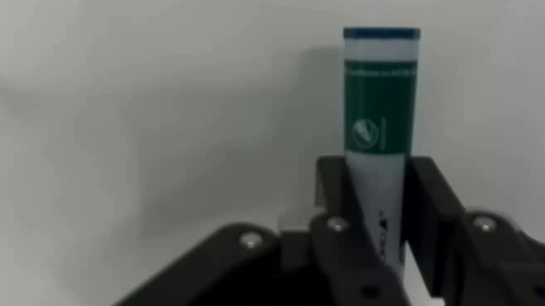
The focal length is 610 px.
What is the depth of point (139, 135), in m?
0.213
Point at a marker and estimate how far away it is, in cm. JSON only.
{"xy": [381, 49], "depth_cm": 15.5}
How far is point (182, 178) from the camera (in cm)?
21.5
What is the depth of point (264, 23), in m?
0.205
